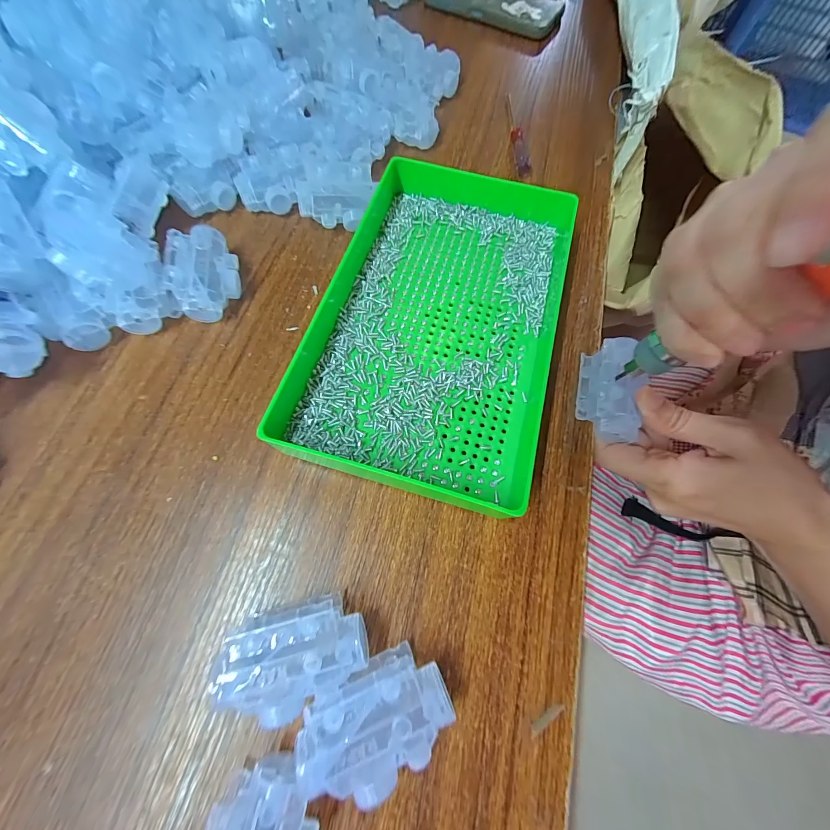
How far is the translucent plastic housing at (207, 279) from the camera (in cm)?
25.6
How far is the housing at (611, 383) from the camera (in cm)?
23.1
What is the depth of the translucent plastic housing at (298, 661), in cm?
17.2
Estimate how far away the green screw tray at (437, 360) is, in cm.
24.7
